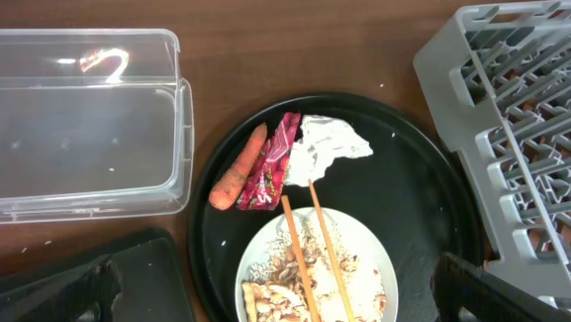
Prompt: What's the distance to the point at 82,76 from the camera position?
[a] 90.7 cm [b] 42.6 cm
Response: [b]

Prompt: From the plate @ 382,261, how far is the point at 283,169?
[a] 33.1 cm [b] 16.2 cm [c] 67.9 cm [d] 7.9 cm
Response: [b]

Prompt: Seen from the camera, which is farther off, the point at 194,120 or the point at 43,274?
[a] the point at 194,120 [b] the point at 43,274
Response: [a]

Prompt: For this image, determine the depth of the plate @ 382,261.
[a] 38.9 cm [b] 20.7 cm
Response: [a]

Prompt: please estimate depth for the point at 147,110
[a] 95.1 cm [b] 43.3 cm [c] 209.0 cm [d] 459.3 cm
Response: [b]

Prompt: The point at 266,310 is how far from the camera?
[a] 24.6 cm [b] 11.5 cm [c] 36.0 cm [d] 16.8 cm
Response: [c]

